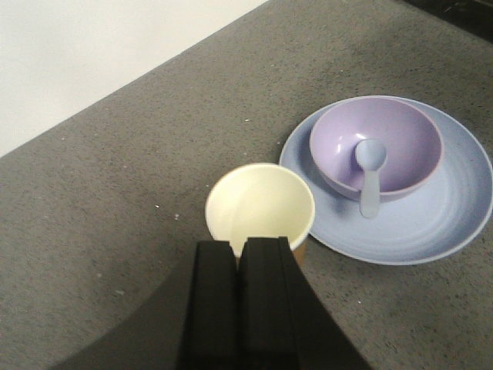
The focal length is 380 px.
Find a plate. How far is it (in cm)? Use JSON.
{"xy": [421, 227], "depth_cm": 40.2}
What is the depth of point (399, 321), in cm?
36.2
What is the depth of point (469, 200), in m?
0.401
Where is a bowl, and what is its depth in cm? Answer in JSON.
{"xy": [410, 135], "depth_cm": 43.7}
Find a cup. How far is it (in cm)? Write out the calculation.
Pixel: (260, 200)
Endpoints: (206, 206), (313, 216)
Span in the image = sqrt((313 - 206)**2 + (216 - 206)**2) = 107 px
Physical span ~ 9.1 cm
Distance = focal length * physical span / span in the image = 380 * 9.1 / 107 = 32.3 cm
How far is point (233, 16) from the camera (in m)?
0.686
